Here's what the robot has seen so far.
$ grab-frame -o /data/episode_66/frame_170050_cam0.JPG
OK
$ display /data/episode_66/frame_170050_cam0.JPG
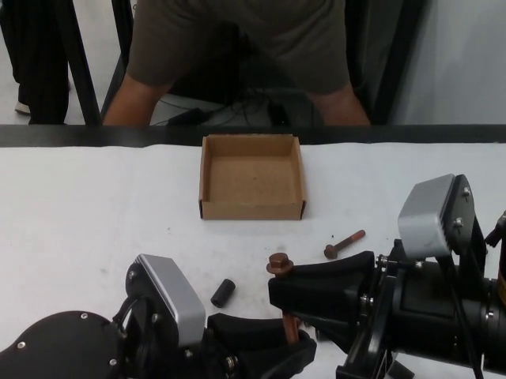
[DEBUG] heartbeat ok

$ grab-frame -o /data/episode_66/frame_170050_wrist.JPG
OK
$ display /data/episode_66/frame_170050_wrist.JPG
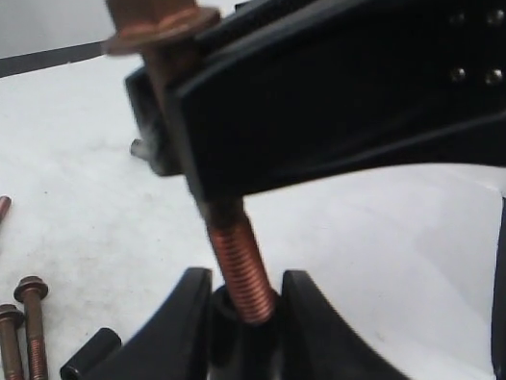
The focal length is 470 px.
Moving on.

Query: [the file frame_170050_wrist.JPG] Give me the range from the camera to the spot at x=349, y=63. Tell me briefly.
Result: Looks like 0.074 metres.
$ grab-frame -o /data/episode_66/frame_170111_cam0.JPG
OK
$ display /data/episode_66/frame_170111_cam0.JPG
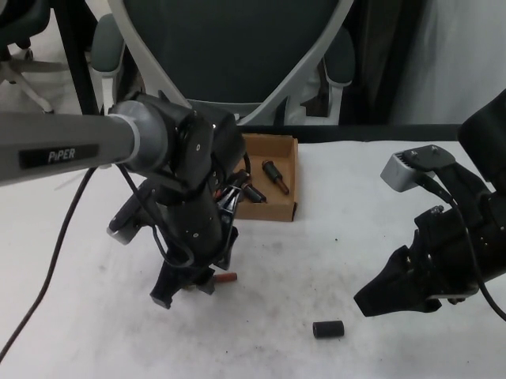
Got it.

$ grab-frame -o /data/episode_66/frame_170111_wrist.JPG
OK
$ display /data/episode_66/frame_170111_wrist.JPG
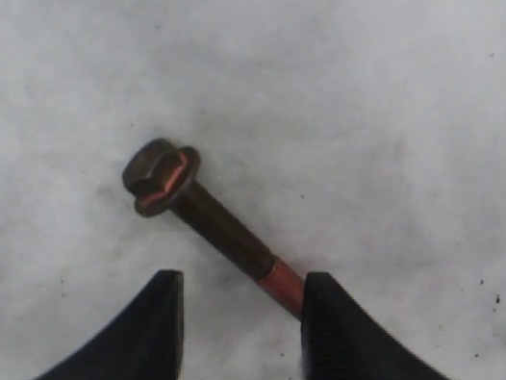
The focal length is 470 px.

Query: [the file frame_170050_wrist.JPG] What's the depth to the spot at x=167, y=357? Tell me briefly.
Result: 0.077 metres, roughly.
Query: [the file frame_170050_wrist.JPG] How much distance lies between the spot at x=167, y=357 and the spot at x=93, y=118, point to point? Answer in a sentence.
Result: That's roughly 0.502 metres.
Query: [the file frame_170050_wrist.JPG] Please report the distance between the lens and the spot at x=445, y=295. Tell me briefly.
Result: Depth: 0.408 metres.
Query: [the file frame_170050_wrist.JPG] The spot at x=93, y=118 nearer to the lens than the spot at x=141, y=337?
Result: no
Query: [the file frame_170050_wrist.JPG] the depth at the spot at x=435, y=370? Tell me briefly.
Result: About 0.333 metres.
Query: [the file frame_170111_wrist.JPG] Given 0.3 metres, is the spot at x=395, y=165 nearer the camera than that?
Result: yes
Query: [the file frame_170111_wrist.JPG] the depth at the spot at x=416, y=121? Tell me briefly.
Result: Around 0.127 metres.
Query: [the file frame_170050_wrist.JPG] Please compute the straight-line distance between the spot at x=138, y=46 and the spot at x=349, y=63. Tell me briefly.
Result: About 0.032 metres.
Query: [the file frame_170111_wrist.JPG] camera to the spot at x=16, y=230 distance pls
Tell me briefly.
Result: About 0.120 metres from the camera.
